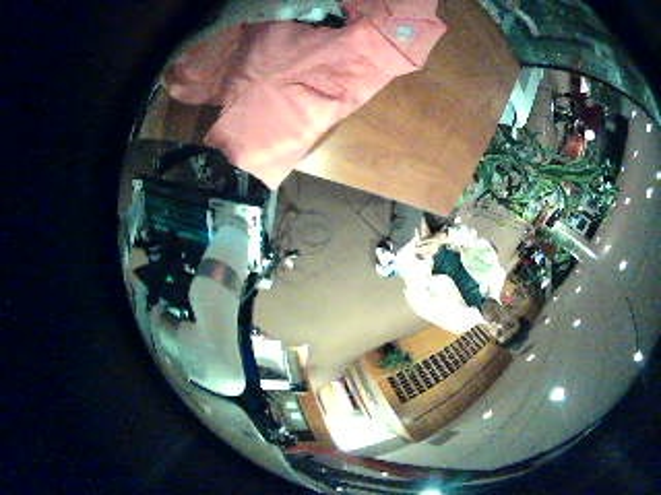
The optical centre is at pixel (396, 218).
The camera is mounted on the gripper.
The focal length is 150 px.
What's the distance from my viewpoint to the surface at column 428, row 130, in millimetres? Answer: 290 millimetres.
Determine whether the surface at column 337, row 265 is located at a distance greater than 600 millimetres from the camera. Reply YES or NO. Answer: YES.
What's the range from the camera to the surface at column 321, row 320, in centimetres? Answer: 169.6 centimetres.
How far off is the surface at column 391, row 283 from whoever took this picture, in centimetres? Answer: 189.3 centimetres.
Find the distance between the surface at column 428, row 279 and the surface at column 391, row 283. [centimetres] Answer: 128.6 centimetres.
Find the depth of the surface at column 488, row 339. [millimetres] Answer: 3844 millimetres.
